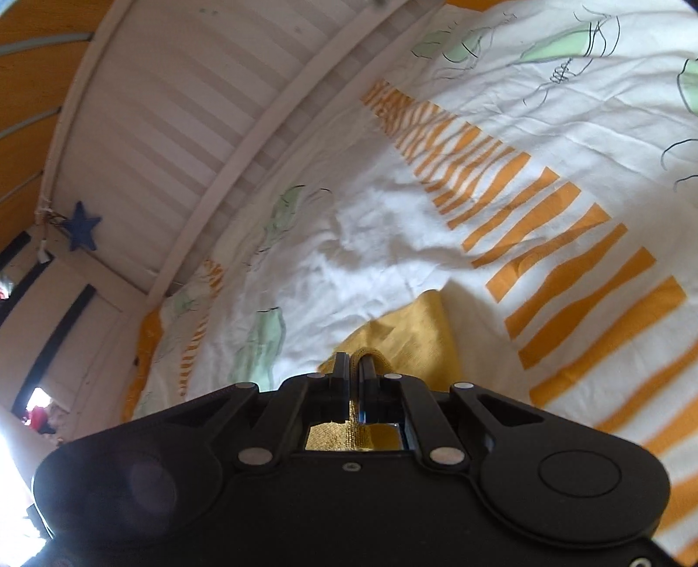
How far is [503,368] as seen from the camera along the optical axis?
0.544 ft

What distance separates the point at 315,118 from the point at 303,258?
2.088ft

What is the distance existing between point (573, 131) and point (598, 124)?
0.081ft

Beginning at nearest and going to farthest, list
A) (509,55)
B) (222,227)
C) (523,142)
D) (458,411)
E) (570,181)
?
(458,411) < (570,181) < (523,142) < (509,55) < (222,227)

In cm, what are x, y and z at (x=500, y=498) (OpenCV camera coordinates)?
(2.5, 3.6, 4.2)

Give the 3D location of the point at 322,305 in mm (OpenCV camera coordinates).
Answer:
(-36, 24, 385)

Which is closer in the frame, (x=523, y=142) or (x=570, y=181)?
(x=570, y=181)

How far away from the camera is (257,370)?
1.428 feet

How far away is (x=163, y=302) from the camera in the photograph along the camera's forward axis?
129.6cm

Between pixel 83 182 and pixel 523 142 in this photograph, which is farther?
pixel 83 182

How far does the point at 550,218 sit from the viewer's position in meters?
0.187

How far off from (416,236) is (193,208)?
1.102 metres

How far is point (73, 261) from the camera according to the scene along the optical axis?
3.595 feet

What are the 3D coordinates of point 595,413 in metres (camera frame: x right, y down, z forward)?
(0.110, 0.058, 0.109)

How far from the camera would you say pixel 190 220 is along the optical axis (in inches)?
44.42

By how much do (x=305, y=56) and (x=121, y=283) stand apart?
1270 millimetres

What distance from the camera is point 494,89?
320 millimetres

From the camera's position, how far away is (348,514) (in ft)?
0.142

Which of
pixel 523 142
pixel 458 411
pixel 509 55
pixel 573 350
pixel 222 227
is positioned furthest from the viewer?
pixel 222 227

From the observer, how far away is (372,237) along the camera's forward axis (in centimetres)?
38.1

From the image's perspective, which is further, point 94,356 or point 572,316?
point 94,356

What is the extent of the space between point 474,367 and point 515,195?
5.46 inches

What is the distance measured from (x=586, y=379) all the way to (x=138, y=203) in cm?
144.3
